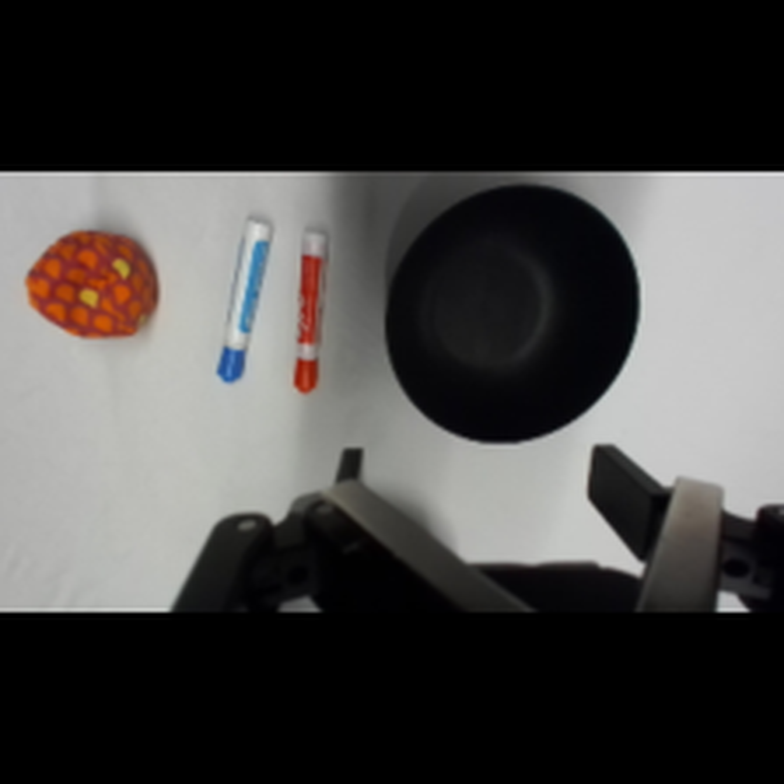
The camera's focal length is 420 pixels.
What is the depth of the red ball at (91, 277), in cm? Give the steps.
Actual span ~ 6.8 cm
Opposite edges: (91, 232), (91, 337)
Apparent span = 337 - 232 = 105 px
Depth = focal length * actual span / apparent span = 420 * 6.8 / 105 = 27.2 cm
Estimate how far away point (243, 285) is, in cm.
30.6
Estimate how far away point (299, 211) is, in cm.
30.7
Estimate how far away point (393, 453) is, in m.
0.38
